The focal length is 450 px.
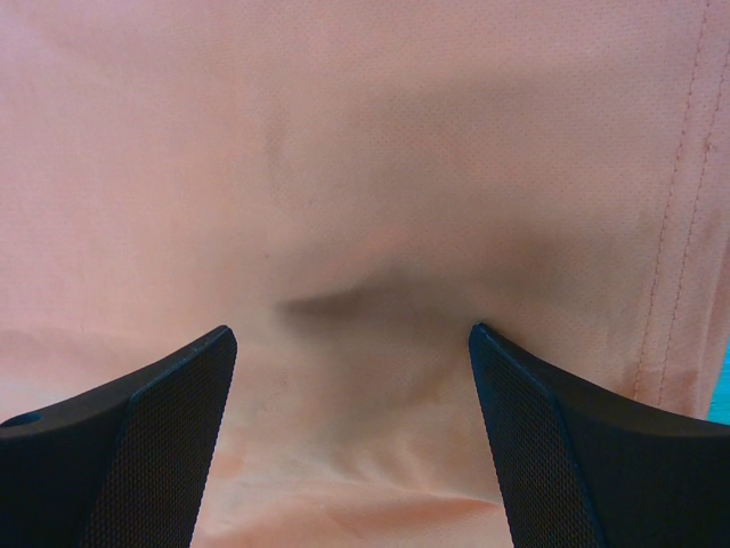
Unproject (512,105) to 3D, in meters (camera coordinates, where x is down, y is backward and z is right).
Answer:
(-0.048, -0.125, 0.041)

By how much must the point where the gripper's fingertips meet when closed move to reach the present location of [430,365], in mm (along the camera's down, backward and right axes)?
(12, -10, 28)

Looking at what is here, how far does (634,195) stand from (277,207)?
111 mm

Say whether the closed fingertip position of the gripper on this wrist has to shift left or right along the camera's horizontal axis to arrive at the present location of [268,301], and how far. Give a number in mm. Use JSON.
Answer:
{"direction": "left", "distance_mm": 32}

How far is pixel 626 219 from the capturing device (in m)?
0.126

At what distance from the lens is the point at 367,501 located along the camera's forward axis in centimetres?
18.8

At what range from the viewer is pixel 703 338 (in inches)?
5.08

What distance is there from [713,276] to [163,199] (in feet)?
0.600

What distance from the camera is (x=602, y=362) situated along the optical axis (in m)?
0.140

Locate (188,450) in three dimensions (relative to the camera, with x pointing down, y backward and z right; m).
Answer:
(0.044, -0.113, -0.046)

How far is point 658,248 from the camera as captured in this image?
4.93 inches

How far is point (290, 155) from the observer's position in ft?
0.492

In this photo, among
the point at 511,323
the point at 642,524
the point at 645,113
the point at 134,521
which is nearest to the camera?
the point at 642,524

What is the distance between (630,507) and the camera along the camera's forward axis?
6.1 cm

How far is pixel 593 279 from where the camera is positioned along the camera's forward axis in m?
0.133

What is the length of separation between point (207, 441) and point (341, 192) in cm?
8.6

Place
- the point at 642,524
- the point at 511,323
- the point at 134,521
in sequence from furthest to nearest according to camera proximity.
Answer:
the point at 511,323
the point at 134,521
the point at 642,524

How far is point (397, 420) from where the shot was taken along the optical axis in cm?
17.0

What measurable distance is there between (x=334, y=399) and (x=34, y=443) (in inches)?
4.77

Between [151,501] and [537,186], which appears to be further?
[537,186]

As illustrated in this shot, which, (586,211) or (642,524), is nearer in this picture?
(642,524)

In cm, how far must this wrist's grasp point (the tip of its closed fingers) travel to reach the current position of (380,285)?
2.0

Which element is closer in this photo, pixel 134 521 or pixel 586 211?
pixel 134 521

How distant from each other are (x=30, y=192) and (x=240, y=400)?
0.415 ft

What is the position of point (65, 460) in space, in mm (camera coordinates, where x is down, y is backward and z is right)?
(28, -68, -47)

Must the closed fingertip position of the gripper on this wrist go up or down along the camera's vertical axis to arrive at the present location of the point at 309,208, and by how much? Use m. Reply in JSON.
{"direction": "up", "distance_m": 0.043}

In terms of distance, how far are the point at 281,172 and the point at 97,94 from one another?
0.079 m
